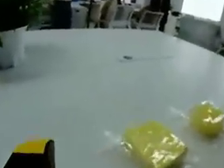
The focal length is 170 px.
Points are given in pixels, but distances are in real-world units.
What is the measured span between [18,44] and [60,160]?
1.339ft

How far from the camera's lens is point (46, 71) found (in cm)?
50.7

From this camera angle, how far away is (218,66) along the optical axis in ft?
2.394

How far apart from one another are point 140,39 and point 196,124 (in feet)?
2.503

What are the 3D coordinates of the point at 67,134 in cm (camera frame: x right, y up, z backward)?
(-8.6, -9.4, -29.9)

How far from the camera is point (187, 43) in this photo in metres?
1.078

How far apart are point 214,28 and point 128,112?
66.13 inches

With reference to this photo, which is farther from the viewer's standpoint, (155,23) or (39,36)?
(155,23)

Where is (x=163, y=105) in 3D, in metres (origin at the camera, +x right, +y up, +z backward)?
(0.127, -0.056, -0.404)

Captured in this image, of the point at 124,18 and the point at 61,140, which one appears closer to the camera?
the point at 61,140

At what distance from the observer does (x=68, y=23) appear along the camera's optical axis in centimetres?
267.3

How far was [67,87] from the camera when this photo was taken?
44.2cm

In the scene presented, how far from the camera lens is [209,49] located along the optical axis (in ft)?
5.032

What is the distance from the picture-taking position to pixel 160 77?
550 millimetres

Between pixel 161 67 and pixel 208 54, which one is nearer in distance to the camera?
pixel 161 67

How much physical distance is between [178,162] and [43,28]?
3.192m

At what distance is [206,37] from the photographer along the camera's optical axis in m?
1.527
